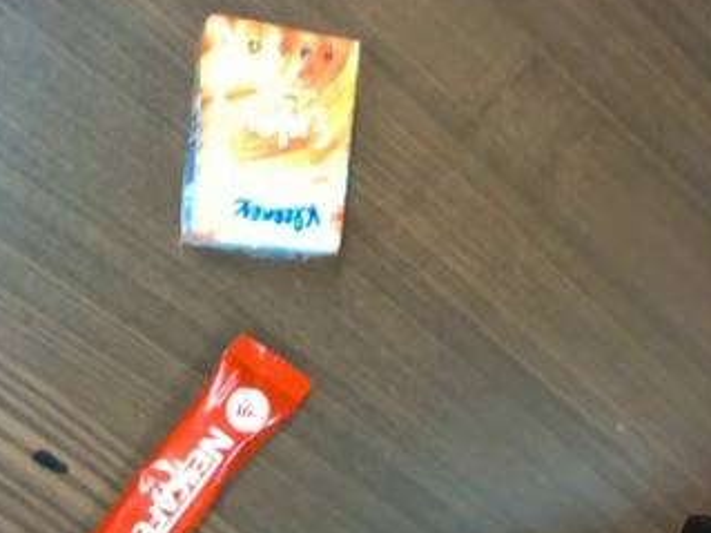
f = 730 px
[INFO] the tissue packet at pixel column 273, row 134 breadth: 5cm.
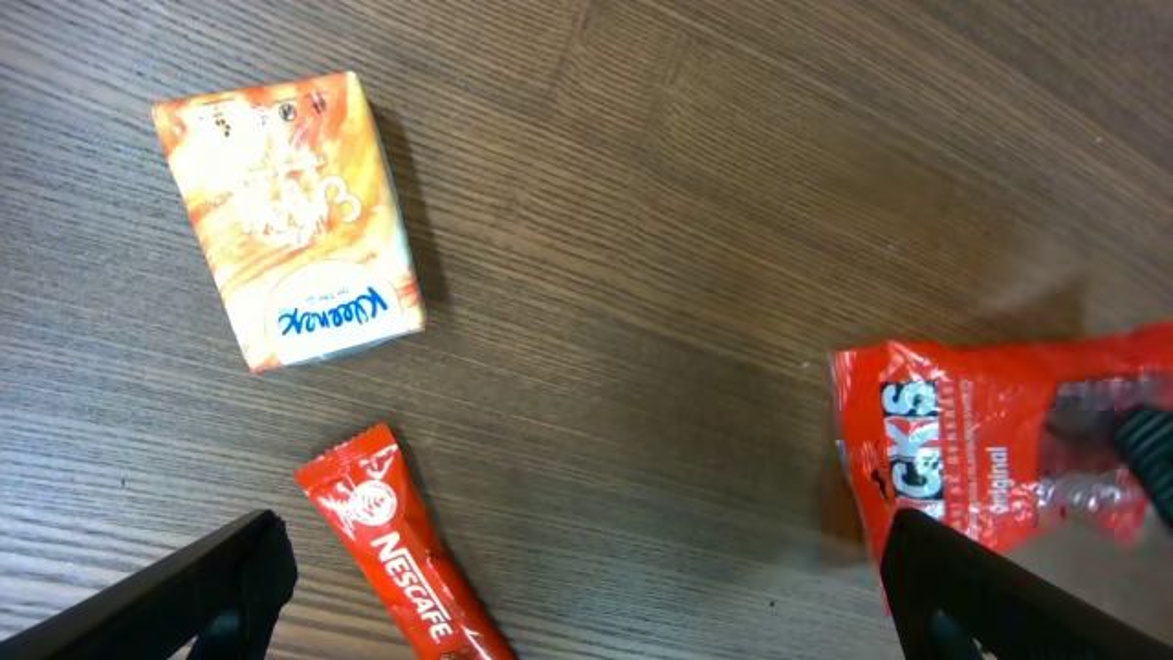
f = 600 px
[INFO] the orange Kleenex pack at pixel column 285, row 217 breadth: 5cm.
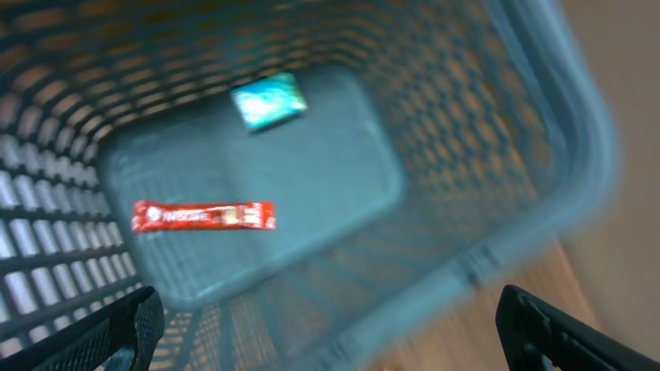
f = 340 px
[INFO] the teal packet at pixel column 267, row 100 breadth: 8cm.
